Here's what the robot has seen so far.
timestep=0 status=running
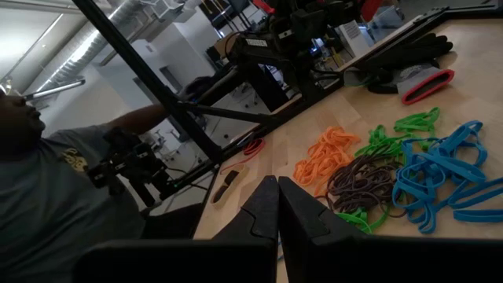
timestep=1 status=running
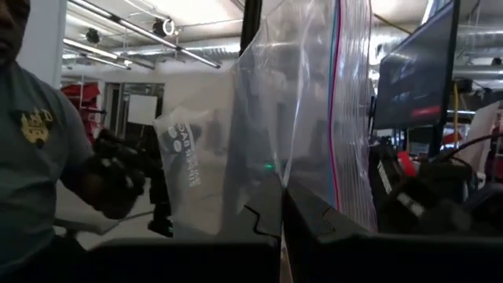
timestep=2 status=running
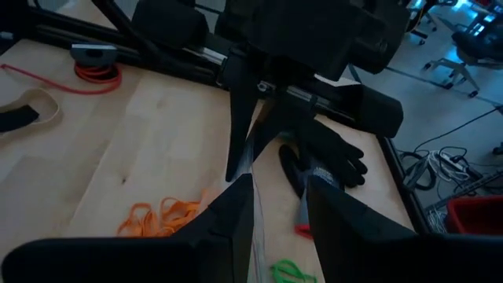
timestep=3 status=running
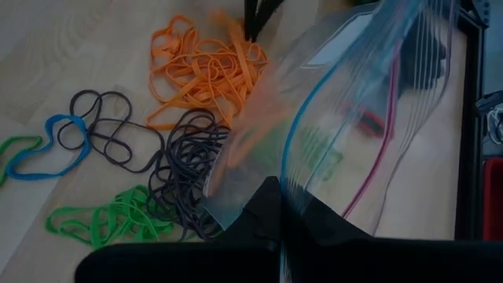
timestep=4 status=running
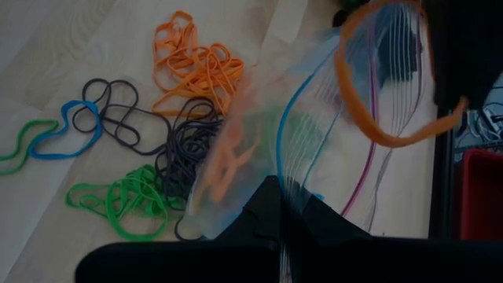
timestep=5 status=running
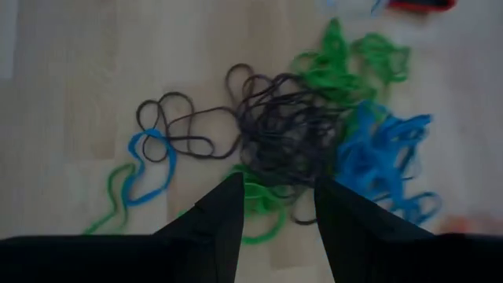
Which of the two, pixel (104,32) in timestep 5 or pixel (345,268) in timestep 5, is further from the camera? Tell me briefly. Pixel (104,32) in timestep 5.
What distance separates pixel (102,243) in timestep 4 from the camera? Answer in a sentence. It's roughly 22.9cm from the lens.
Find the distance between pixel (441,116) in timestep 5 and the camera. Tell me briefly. Approximately 27.6cm.
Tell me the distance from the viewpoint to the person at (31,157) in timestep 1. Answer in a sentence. It's roughly 46.2cm from the lens.
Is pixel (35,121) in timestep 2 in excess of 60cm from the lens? Nope.
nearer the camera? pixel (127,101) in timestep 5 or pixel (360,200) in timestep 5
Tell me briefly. Going with pixel (360,200) in timestep 5.
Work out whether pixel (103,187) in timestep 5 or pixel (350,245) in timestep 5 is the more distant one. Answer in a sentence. Pixel (103,187) in timestep 5 is more distant.
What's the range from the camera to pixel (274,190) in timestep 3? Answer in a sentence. Pixel (274,190) in timestep 3 sits about 8.5cm away.
